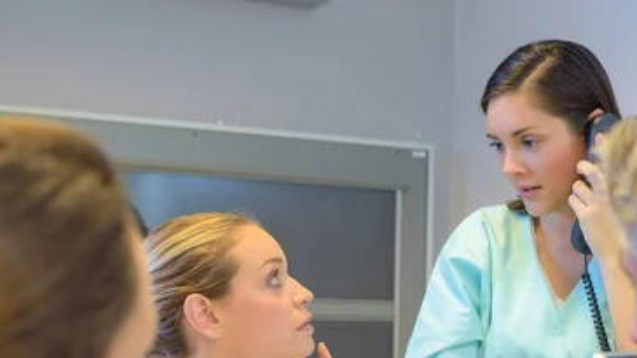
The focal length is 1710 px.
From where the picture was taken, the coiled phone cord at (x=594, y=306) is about 2.6 metres away.
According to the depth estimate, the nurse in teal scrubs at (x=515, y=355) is 2.6 metres from the camera.
